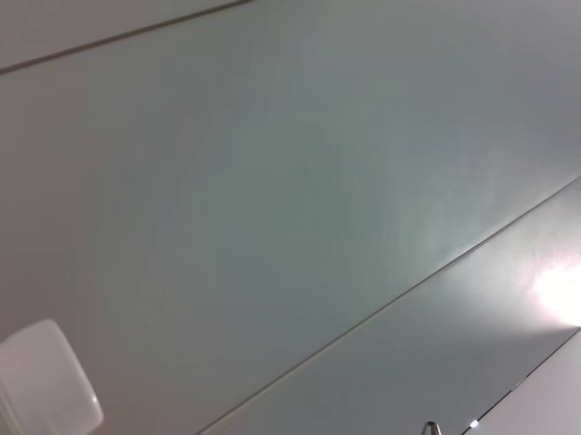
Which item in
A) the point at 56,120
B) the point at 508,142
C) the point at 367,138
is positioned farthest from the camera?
the point at 508,142

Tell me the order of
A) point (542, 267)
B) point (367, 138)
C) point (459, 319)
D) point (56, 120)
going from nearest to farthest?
point (56, 120), point (367, 138), point (459, 319), point (542, 267)

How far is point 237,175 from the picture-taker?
500 mm

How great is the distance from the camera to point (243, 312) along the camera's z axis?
22.39 inches

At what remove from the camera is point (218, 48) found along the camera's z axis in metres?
0.44

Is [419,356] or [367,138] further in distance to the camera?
[419,356]

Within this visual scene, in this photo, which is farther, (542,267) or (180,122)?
(542,267)

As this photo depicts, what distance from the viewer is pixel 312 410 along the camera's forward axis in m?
0.70

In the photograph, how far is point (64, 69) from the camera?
38.3 cm

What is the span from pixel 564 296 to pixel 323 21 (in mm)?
812

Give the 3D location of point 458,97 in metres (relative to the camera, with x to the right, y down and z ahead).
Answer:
(0.205, -0.143, 0.650)

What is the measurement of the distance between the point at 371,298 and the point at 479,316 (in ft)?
0.92

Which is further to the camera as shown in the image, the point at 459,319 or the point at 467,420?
the point at 467,420

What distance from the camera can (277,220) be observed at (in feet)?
1.80

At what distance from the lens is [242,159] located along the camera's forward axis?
497mm

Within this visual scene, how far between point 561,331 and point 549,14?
0.66m

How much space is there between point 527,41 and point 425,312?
0.38 metres

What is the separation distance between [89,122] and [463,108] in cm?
44.3

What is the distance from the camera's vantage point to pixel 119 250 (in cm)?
45.9

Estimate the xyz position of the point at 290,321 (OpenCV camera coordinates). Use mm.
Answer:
(7, 114, 616)

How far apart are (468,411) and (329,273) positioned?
0.53 m

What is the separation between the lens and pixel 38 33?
0.36 metres

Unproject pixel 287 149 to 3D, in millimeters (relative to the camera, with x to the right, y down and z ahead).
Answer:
(3, -67, 523)
